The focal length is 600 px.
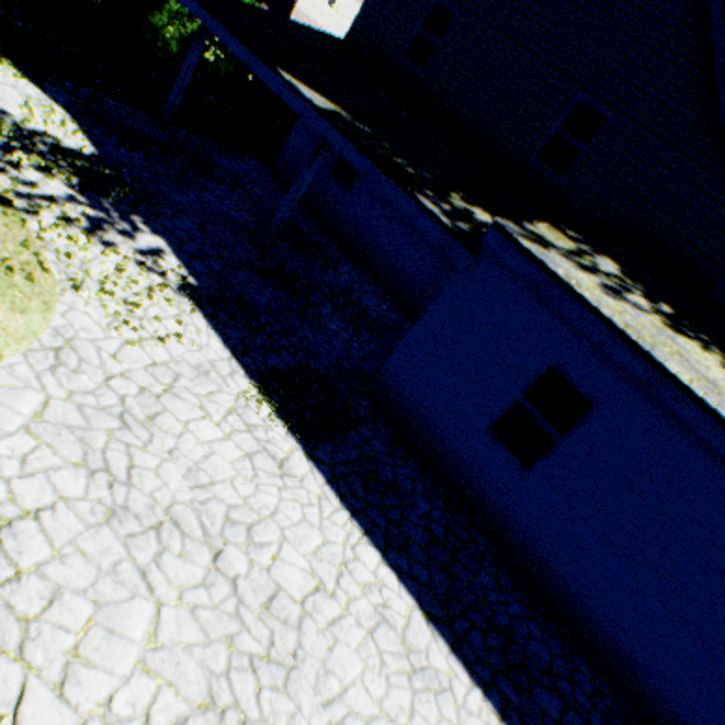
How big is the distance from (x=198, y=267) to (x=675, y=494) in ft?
26.6

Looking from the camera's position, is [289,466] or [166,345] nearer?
[289,466]

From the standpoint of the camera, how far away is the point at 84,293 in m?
7.63

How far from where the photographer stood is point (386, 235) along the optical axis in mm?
16753

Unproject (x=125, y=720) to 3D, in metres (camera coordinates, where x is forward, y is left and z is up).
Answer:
(3.88, 1.67, -2.52)

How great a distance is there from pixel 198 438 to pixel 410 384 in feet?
14.6

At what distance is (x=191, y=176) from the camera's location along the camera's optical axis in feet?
45.7

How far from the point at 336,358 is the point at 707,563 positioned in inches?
254

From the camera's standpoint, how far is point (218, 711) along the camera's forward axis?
4.33m

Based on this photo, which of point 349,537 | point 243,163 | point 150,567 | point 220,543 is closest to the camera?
point 150,567

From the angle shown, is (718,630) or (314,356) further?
(314,356)

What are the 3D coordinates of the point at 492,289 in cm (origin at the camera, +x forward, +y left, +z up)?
(948, -199, 107)

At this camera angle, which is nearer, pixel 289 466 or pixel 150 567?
pixel 150 567

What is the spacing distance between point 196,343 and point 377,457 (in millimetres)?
3117

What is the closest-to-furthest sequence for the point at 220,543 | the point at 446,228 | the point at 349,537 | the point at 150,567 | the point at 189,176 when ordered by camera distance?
1. the point at 150,567
2. the point at 220,543
3. the point at 349,537
4. the point at 446,228
5. the point at 189,176

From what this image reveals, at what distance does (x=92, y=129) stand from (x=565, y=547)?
11909 millimetres

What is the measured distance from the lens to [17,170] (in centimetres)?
926

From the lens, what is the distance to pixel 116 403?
643cm

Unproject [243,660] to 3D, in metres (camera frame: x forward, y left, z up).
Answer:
(4.81, 1.02, -2.55)

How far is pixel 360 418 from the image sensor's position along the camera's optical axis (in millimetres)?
9430

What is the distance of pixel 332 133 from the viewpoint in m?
11.4

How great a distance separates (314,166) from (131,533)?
9.18 m

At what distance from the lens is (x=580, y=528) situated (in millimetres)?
8485
